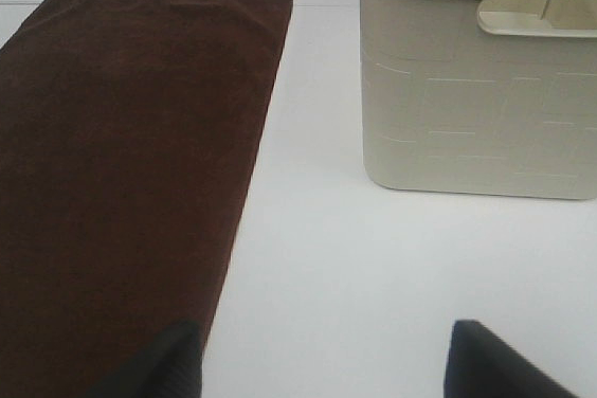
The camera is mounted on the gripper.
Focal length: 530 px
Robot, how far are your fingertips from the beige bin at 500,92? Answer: about 30.1 cm
